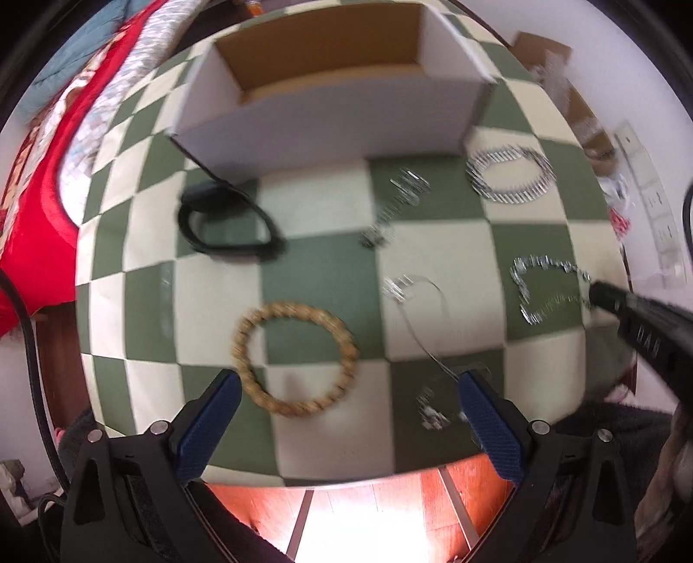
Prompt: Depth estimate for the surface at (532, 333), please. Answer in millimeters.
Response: Depth: 144 mm.

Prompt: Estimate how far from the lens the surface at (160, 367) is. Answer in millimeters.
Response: Somewhere near 169 mm.

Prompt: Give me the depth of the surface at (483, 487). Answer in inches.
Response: About 21.5 in from the camera.

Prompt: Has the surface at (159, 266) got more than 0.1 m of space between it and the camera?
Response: yes

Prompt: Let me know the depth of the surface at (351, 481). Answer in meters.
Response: The depth is 0.146 m.

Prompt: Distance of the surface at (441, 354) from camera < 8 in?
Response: yes

